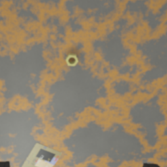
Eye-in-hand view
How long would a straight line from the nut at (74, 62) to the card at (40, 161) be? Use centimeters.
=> 21.6 centimeters or so.
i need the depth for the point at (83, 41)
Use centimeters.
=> 31.3 centimeters from the camera.
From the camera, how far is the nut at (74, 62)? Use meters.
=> That's 0.319 meters.
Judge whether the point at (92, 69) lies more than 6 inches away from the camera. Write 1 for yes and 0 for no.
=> 1
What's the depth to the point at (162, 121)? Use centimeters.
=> Roughly 38.4 centimeters.
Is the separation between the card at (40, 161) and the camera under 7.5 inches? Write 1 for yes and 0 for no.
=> 0
